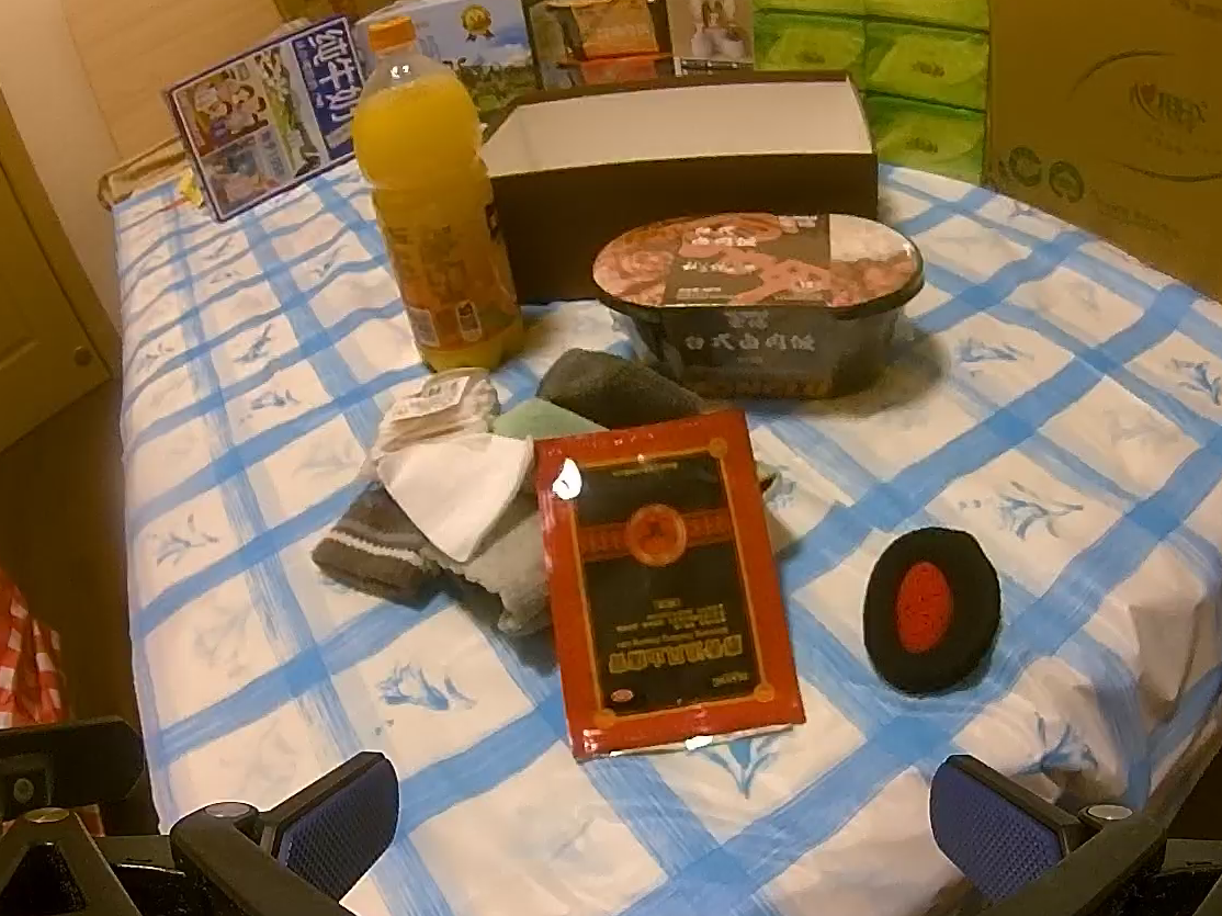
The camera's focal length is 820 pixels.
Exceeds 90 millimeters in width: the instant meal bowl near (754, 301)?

Yes

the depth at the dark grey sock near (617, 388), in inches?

19 inches

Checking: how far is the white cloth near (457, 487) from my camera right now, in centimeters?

41 centimeters

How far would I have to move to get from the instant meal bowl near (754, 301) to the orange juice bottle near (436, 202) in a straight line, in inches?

9 inches

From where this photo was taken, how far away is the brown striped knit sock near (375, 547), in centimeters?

46 centimeters

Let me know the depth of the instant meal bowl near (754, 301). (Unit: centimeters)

47 centimeters

